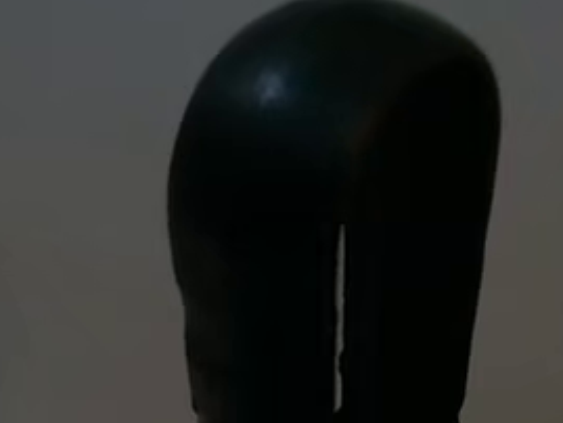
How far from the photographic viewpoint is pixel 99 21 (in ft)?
1.52

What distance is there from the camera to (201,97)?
64mm

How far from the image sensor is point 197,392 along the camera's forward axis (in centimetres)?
6.4

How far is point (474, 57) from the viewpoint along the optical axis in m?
0.07

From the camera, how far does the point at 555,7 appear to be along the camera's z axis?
14.54 inches
